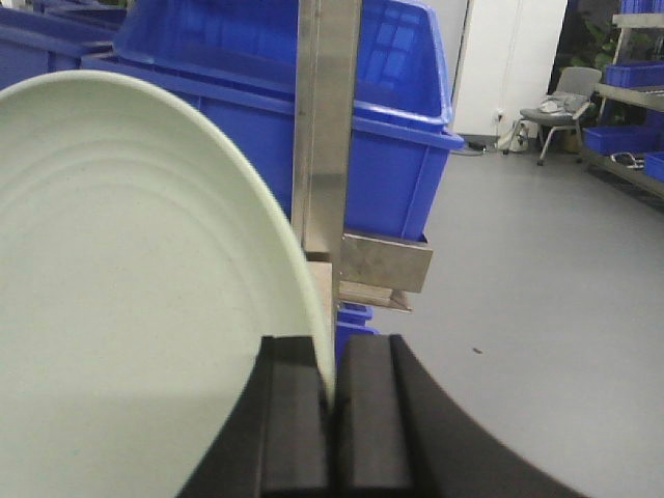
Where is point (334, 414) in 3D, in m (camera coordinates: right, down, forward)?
(0.000, 0.033, 0.093)

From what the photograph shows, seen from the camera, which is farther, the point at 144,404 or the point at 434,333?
the point at 434,333

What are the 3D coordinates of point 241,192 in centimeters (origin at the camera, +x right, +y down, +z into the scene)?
(-2.4, -1.1, 13.6)

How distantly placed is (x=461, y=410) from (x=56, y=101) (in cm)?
14.3

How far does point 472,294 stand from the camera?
78.92 inches

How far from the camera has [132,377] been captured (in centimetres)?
16.5

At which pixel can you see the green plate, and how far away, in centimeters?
[136, 281], 16.4 centimeters

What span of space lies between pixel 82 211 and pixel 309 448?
123 millimetres

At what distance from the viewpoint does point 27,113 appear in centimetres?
15.9

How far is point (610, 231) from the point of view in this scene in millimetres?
2652

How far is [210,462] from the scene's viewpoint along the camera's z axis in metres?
0.075

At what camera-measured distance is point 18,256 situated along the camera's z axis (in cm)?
17.6

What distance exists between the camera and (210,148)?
0.136 meters

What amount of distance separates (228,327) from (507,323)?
1.818 m

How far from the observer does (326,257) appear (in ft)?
2.085

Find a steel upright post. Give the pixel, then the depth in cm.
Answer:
(327,125), 57.1 cm

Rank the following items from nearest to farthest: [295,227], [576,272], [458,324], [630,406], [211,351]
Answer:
[211,351] → [295,227] → [630,406] → [458,324] → [576,272]

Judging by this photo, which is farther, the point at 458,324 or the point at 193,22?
the point at 458,324

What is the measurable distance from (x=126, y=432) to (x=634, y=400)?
1.644 meters
